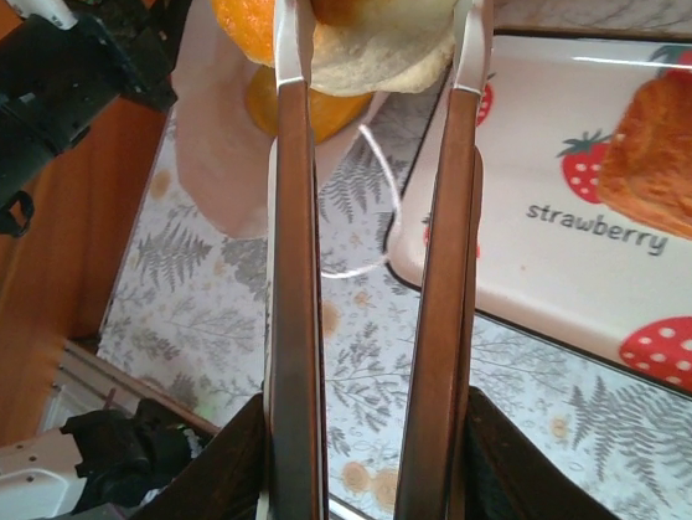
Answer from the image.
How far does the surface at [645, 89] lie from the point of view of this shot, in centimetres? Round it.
38 cm.
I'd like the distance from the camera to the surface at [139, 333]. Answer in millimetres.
684 mm.
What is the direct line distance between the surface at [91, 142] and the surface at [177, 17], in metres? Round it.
0.50 m.
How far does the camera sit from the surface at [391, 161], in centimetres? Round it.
52 cm.
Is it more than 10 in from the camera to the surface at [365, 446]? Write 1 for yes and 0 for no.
1
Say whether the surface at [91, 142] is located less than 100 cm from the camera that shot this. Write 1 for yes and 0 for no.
1
